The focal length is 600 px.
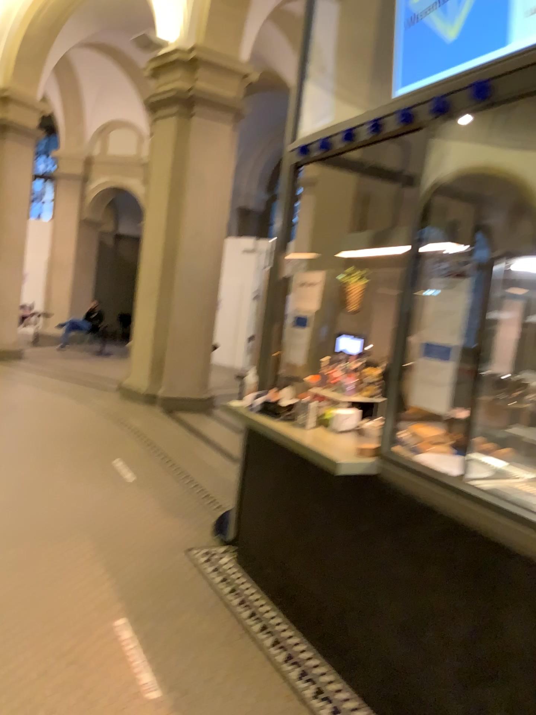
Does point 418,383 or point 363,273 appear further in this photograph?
point 363,273

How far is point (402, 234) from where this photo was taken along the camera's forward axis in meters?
3.77

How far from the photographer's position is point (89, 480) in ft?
15.6

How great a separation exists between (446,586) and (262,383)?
1839 mm

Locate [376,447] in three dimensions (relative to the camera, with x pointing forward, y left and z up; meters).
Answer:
(2.68, -0.50, -0.44)

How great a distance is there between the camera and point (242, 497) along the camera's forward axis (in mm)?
3598

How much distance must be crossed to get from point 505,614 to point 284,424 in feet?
4.58

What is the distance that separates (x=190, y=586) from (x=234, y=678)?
78 centimetres

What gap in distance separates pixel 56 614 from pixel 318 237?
3.04 meters

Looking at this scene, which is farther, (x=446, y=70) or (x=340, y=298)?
(x=340, y=298)

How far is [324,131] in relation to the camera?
9.98 ft

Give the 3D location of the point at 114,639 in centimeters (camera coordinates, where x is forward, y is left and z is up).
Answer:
(268, 69, -131)

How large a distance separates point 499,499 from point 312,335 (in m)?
2.61

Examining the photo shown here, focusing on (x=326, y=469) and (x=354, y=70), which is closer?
(x=326, y=469)

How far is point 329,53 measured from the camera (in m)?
4.59

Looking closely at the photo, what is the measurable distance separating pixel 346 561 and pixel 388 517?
1.16ft

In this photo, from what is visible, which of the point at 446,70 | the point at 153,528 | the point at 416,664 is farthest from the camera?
the point at 153,528

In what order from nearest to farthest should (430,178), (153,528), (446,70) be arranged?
1. (430,178)
2. (446,70)
3. (153,528)

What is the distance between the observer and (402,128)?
2.50 meters

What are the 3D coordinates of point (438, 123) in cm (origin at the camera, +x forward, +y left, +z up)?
(239, -69, 91)

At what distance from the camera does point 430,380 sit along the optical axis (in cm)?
238

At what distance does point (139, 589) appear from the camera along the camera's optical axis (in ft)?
10.3

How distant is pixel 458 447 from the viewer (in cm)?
307
